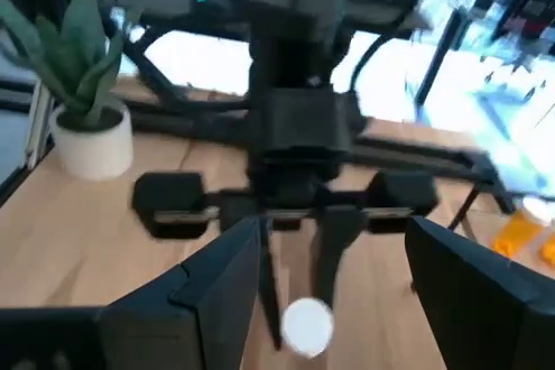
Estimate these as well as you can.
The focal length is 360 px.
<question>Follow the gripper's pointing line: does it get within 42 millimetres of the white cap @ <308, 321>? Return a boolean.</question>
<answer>false</answer>
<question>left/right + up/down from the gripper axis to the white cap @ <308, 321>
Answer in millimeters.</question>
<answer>8 millimetres left, 82 millimetres down</answer>
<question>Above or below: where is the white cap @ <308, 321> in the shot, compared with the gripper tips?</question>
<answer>below</answer>
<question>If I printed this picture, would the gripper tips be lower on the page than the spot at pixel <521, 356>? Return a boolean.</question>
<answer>false</answer>
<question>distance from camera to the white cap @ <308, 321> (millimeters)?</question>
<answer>about 185 millimetres</answer>
